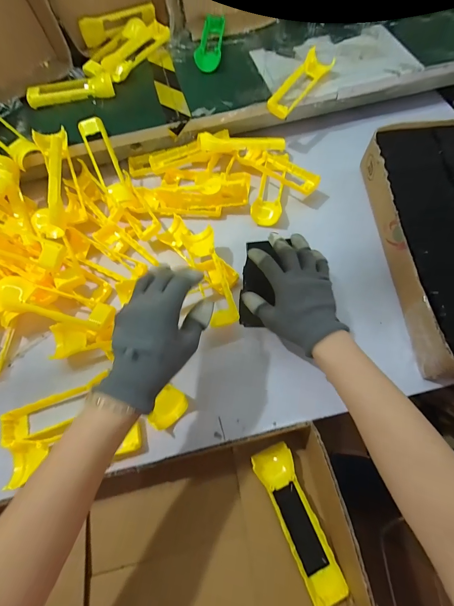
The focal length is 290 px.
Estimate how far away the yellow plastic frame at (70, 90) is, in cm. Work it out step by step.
Edge pixels: (27, 101), (112, 84)
Actual size ≈ 17.1 cm
Size in the image = √((112 - 27)² + (101 - 84)²) = 87 px
Distance = focal length · actual size / size in the image = 290 · 17.1 / 87 = 57.0 cm
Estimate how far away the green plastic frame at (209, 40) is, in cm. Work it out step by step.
Edge pixels: (212, 15), (205, 73)
Actual size ≈ 12.2 cm
Size in the image = √((212 - 205)² + (73 - 15)²) = 58 px
Distance = focal length · actual size / size in the image = 290 · 12.2 / 58 = 61.0 cm
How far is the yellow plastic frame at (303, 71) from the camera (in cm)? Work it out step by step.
Edge pixels: (334, 59), (284, 119)
Actual size ≈ 14.5 cm
Size in the image = √((334 - 284)² + (119 - 59)²) = 78 px
Distance = focal length · actual size / size in the image = 290 · 14.5 / 78 = 53.9 cm
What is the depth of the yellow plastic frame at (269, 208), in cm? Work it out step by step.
Edge pixels: (281, 171), (264, 227)
Actual size ≈ 10.6 cm
Size in the image = √((281 - 264)² + (227 - 171)²) = 59 px
Distance = focal length · actual size / size in the image = 290 · 10.6 / 59 = 52.1 cm
